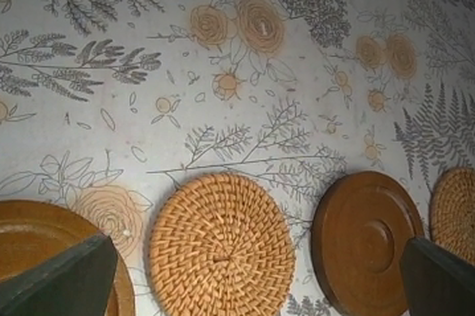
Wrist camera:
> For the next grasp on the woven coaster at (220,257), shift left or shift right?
Left
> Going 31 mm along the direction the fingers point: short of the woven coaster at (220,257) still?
Yep
